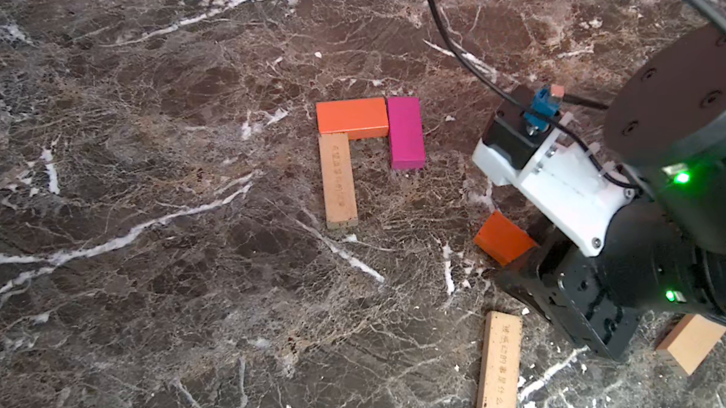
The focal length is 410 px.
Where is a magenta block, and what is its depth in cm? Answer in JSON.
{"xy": [405, 132], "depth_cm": 35.7}
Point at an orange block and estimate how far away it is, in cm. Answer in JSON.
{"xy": [352, 117], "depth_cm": 35.4}
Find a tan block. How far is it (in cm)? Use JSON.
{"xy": [338, 179], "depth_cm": 33.4}
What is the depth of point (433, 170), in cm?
36.5
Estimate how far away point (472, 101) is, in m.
0.394
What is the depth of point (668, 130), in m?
0.136
